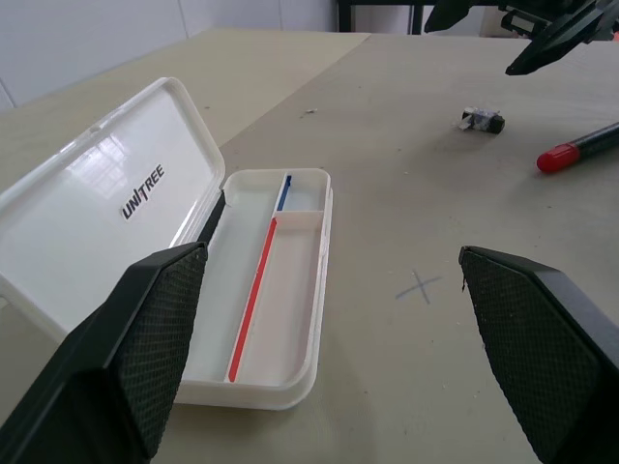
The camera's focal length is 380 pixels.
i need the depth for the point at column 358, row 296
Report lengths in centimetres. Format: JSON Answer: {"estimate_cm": 21.9}
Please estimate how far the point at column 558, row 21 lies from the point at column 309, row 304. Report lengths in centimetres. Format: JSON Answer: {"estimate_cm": 28.9}
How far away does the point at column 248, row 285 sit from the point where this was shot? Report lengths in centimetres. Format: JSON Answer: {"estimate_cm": 23.8}
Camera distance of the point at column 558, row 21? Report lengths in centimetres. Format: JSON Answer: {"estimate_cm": 29.0}
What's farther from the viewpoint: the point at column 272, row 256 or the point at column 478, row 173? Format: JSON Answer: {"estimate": "point at column 478, row 173"}
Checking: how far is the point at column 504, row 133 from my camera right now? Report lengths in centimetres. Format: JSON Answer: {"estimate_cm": 37.9}
